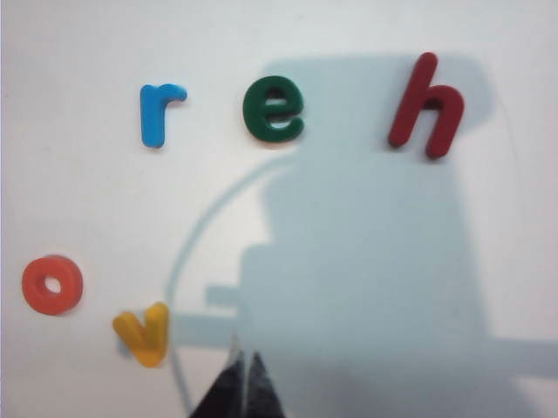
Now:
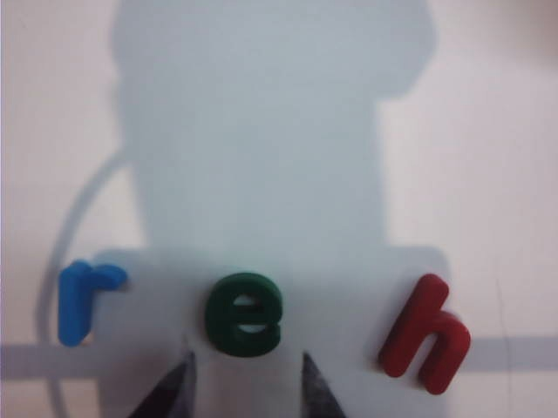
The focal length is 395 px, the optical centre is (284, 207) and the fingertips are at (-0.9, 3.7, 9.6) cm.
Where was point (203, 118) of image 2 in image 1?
out of view
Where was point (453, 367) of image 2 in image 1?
[452, 129]
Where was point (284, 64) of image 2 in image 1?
out of view
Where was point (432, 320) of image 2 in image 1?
[425, 89]
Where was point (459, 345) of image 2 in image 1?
[453, 107]
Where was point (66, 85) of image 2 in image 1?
out of view
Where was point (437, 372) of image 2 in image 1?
[437, 136]
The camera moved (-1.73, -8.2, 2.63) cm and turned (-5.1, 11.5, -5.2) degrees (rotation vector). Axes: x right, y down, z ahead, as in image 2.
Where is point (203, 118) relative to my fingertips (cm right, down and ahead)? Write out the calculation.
In image 1: out of view, so can't triangulate
Estimated depth ≈ 10.9 cm
Right of the camera = (x − centre x) × depth ÷ focal length = (203 − 284) × 10.9 ÷ 395 = -2.2 cm
Down from the camera = (y − centre y) × depth ÷ focal length = (118 − 207) × 10.9 ÷ 395 = -2.5 cm
From the fingertips = (right, down, depth) − fingertips = (-2.2, -2.5, 10.9) − (-0.9, 3.7, 9.6) = (-1.3, -6.2, 1.3) cm
If I closed now, would that point be between the fingertips? no
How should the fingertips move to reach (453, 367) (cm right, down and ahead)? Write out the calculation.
In image 1: (452, 129)
Lens distortion: small
With the camera's turn undone = (452, 129) rotated by (5.1, -11.5, 5.2) degrees = (374, 109)
Shift in y = 109 − 367 = -258 px
Pixels from centre = 109 − 207 = -98 px
Depth = (focal length × move down − pixels from centre × move ahead) ÷ shift = (395 × (-8.2) − (-98) × 2.63) ÷ (-258) = (-3239 − (-257.74)) ÷ (-258) = -2981.26 ÷ (-258) = 11.6 cm
Right of the camera = (x − centre x) × depth ÷ focal length = (453 − 284) × 11.6 ÷ 395 = 5.0 cm
Down from the camera = (y − centre y) × depth ÷ focal length = (367 − 207) × 11.6 ÷ 395 = 4.7 cm
From the fingertips = (right, down, depth) − fingertips = (5.0, 4.7, 11.6) − (-0.9, 3.7, 9.6) = (5.9, 1.0, 2.0) cm
If I closed now, would that point be between the fingertips? no
